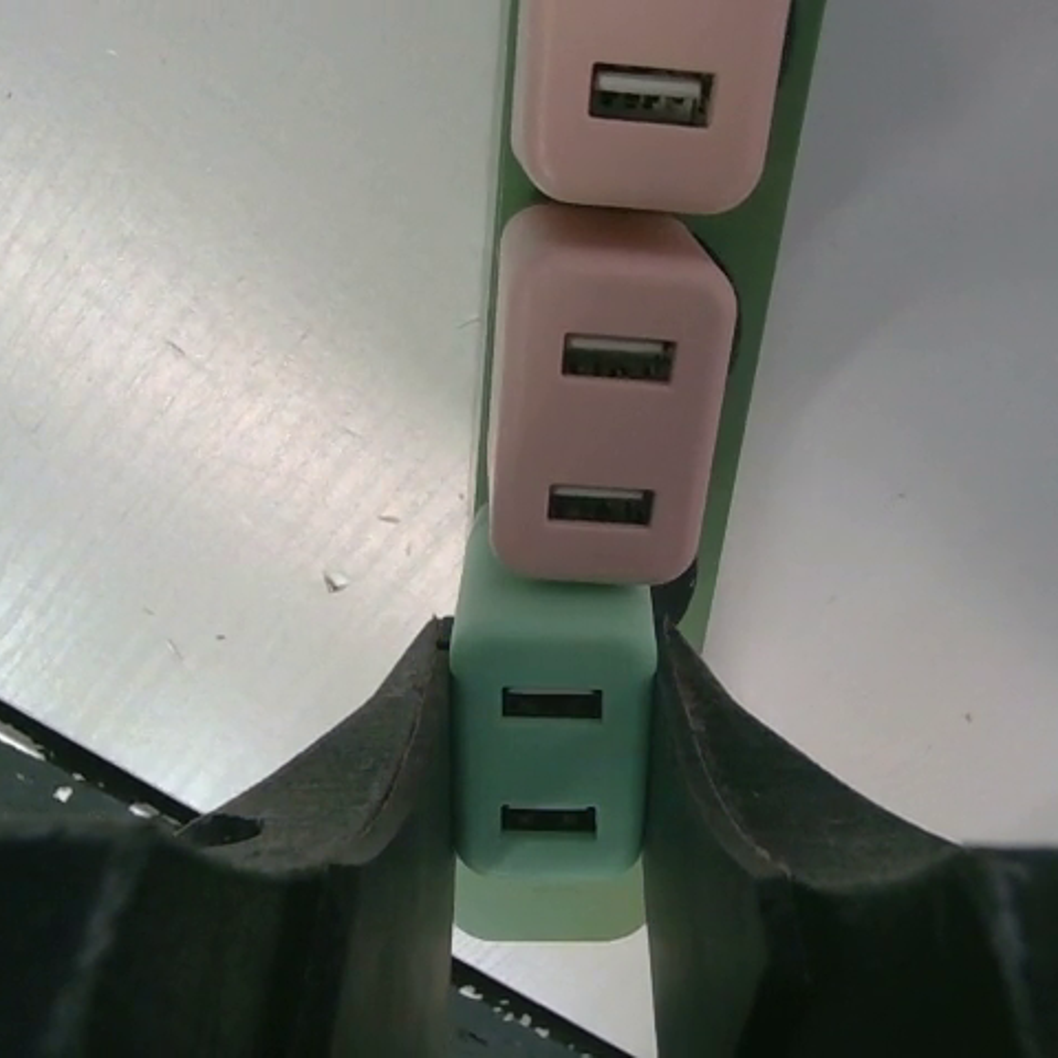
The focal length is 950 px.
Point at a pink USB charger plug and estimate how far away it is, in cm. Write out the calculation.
Pixel: (618, 307)
Opposite edges: (492, 387), (718, 404)
Size in the image = √((718 - 492)² + (404 - 387)²) = 227 px
Physical size ≈ 2.6 cm
Depth = focal length × physical size / size in the image = 950 × 2.6 / 227 = 10.9 cm
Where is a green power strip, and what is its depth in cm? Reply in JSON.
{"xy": [508, 909], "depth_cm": 19.8}
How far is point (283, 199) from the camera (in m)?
0.167
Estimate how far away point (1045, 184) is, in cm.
17.8
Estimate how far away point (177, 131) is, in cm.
16.0
